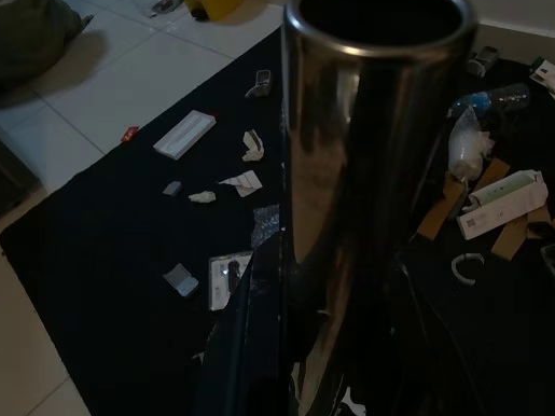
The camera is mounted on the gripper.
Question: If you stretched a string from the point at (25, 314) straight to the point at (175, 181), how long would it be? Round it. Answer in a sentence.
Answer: The Euclidean distance from the point at (25, 314) to the point at (175, 181) measures 16in.

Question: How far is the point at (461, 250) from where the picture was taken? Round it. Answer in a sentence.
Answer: The point at (461, 250) has a depth from the camera of 29in.

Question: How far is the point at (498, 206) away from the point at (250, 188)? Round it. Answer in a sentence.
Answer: The vector from the point at (498, 206) to the point at (250, 188) has a length of 19in.

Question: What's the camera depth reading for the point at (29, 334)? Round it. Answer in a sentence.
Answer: The camera is separated from the point at (29, 334) by 34in.

